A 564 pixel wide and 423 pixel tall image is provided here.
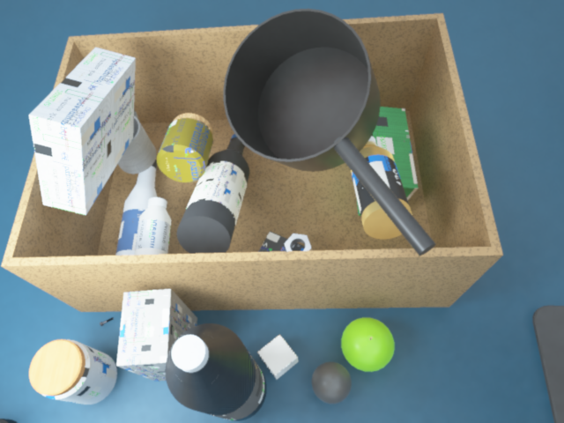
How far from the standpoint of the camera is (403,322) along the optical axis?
27.81 inches

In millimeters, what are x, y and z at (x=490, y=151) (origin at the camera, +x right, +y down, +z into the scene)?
(384, -112, 841)

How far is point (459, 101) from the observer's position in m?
0.622

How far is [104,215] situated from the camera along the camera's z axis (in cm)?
81.6

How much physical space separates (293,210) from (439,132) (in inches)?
10.70

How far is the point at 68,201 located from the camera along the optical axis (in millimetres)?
588

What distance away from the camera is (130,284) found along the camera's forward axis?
60.9 cm

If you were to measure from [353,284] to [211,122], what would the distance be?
1.548 ft

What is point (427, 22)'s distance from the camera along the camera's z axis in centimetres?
70.3

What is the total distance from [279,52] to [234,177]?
0.201m

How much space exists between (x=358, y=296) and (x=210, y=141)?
1.090 feet

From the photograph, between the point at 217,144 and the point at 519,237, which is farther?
the point at 217,144

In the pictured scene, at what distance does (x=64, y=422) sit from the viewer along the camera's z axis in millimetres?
664

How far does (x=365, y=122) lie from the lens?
23.15 inches

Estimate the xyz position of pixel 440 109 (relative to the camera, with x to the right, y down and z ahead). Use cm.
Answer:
(24.2, -15.6, 69.5)

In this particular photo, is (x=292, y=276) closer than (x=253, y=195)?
Yes

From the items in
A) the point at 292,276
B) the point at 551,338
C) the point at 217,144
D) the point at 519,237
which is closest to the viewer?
the point at 292,276
